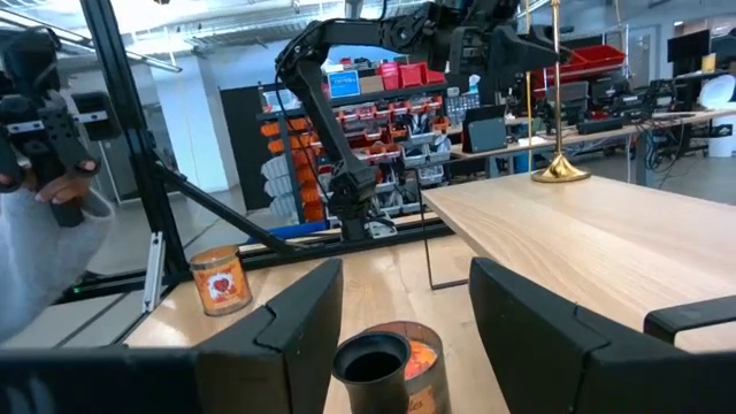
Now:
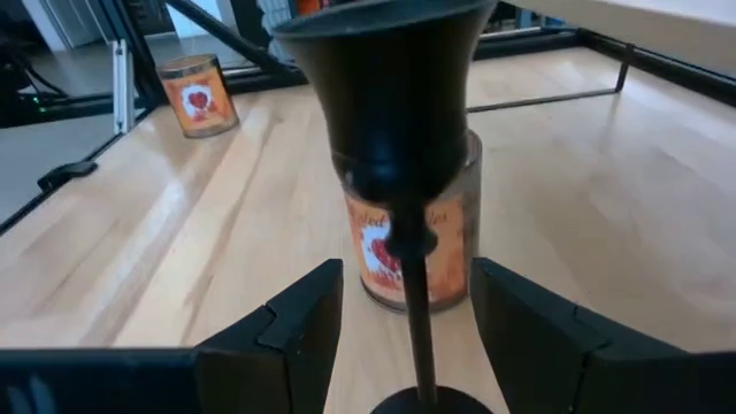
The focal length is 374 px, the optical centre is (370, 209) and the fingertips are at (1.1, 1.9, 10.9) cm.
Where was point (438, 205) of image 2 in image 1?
[415, 395]
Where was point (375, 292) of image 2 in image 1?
out of view
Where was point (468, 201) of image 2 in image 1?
[436, 389]
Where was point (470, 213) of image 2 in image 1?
[440, 398]
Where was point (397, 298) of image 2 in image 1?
out of view
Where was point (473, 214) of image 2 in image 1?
[442, 398]
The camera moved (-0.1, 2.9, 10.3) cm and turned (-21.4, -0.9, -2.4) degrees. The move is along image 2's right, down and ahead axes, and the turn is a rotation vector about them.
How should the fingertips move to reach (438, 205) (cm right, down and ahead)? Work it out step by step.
In image 1: (415, 395)
Lens distortion: small
With the camera's turn undone = (415, 395) rotated by (21.4, 0.9, 2.4) degrees = (412, 244)
Shift in y = 244 - 205 = 39 px
Pixels from centre = 244 - 209 = 35 px
Depth = (focal length · move down - pixels from centre · move ahead) / shift = (374 · 2.9 - 35 · 10.3) / 39 = (1084.6 - 360.5) / 39 = 724.1 / 39 = 18.6 cm
Right of the camera = (x - centre x) · depth / focal length = (438 - 370) · 18.6 / 374 = 3.4 cm
Down from the camera = (y - centre y) · depth / focal length = (205 - 209) · 18.6 / 374 = -0.2 cm
From the fingertips = (right, down, depth) - fingertips = (3.4, -0.2, 18.6) - (1.1, 1.9, 10.9) = (2.3, -2.1, 7.7) cm
Would closing now pinch that exact spot? no
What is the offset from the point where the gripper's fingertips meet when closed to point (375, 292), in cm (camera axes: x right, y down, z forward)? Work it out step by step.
In image 1: out of view, so can't triangulate
Estimated depth ≈ 22.1 cm
Right of the camera = (x - centre x) · depth / focal length = (375 - 370) · 22.1 / 374 = 0.3 cm
Down from the camera = (y - centre y) · depth / focal length = (292 - 209) · 22.1 / 374 = 4.9 cm
From the fingertips = (right, down, depth) - fingertips = (0.3, 4.9, 22.1) - (1.1, 1.9, 10.9) = (-0.8, 3.0, 11.2) cm
Would closing now pinch that exact spot? no
